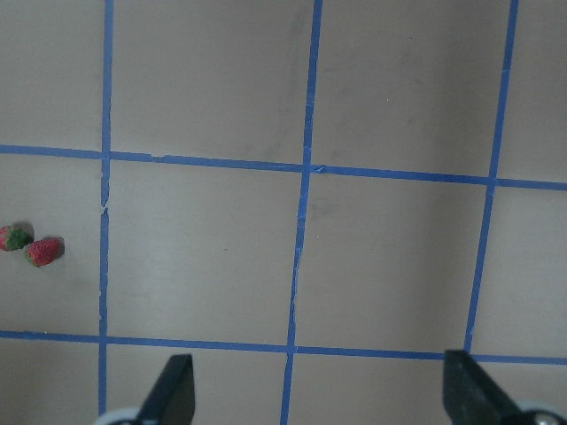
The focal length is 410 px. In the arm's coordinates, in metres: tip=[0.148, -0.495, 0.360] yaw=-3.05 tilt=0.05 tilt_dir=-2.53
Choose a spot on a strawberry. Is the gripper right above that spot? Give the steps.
Strawberry: at (42, 252)
Spot straight below the gripper: (284, 237)
Error right in the picture: about -0.289 m
Error up in the picture: about -0.008 m
Picture right, in the arm's axes = (cos(yaw), sin(yaw)) = (cos(-3.05), sin(-3.05)) = (-0.996, -0.091)
Picture up, in the arm's axes = (-sin(yaw), cos(yaw)) = (0.091, -0.996)
Move = error right * picture right + error up * picture up = -0.289 * (-0.996, -0.091) + (-0.008) * (0.091, -0.996) = (0.287, 0.034) m
Target = tip + move = (0.148, -0.495) + (0.287, 0.034) = (0.435, -0.461) m
Length of the move = sqrt(0.287^2 + 0.034^2) = 0.289 m
Lined up (within 0.02 m)? 0.289 >= 0.02, so no
